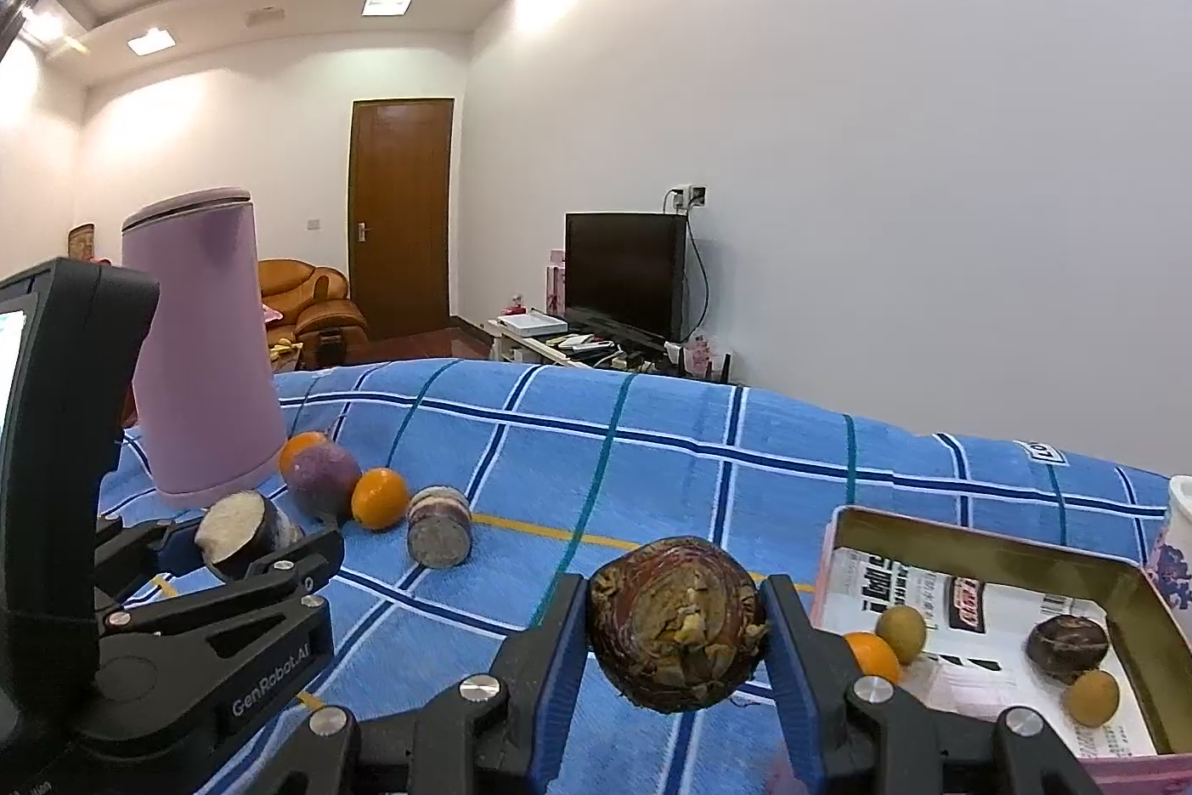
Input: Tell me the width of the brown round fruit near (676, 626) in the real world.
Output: 0.037 m
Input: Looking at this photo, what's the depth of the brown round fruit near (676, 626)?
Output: 0.100 m
